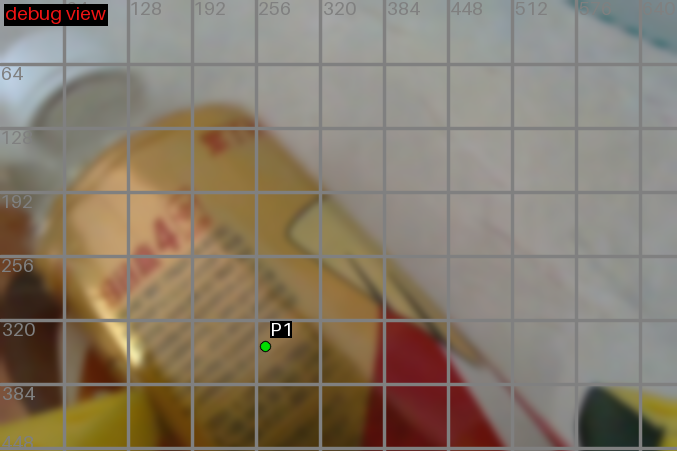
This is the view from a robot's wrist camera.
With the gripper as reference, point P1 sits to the left.
